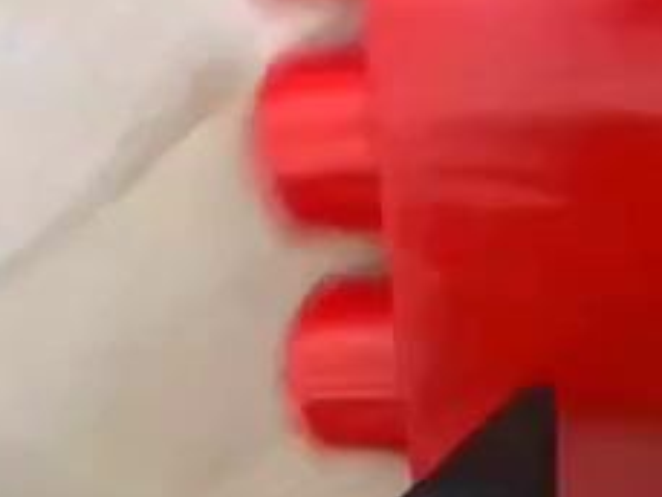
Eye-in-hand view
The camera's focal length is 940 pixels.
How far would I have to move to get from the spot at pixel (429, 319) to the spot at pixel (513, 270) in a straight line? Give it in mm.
My estimate is 12 millimetres.

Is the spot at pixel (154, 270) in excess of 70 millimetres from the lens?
yes

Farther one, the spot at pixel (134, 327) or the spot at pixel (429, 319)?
The spot at pixel (134, 327) lies farther out.

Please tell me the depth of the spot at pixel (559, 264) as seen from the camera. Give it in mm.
That's 106 millimetres.

